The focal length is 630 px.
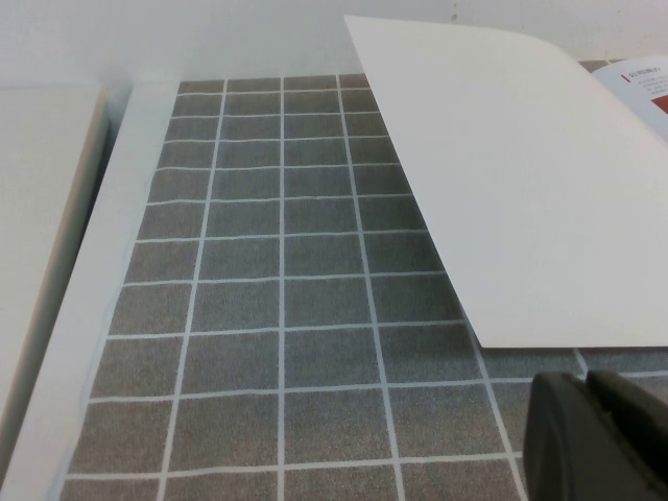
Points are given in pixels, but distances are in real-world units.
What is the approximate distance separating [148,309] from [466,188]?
7.76 inches

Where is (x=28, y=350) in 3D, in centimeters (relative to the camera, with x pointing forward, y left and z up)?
(34.7, 16.4, -5.0)

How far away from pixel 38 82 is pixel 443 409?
0.50 metres

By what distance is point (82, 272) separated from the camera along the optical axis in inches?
15.46

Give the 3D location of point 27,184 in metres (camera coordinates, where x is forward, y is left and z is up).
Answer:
(0.476, 0.227, 0.056)

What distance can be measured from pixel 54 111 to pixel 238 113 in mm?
166

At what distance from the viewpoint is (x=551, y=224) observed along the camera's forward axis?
36.4 centimetres

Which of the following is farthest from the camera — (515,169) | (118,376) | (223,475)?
(515,169)

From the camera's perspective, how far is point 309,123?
0.54 m

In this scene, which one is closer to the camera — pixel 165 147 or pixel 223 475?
pixel 223 475

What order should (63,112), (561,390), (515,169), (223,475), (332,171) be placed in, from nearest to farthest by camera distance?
1. (561,390)
2. (223,475)
3. (515,169)
4. (332,171)
5. (63,112)

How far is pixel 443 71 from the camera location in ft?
1.48

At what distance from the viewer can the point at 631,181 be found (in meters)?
0.39

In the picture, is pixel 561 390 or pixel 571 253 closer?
pixel 561 390

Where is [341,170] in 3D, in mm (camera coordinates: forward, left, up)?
(476, -9, 67)

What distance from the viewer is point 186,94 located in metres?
0.58

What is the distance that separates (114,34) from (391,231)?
336 millimetres

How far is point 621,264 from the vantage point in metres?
0.35

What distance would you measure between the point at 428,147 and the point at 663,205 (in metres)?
0.14

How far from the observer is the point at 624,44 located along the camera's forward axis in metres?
0.62

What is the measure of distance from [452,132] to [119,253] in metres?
0.23

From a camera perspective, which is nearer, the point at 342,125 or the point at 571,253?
the point at 571,253

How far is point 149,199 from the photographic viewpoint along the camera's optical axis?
0.45 m
